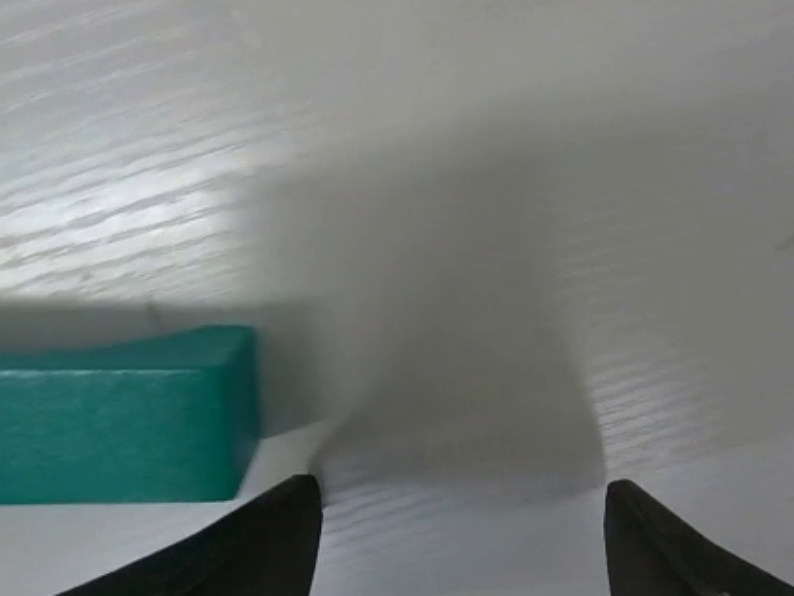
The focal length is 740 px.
Q: Right or left: which way to slide the gripper toward the teal arch at (x=60, y=413)?
a. left
b. right
A: a
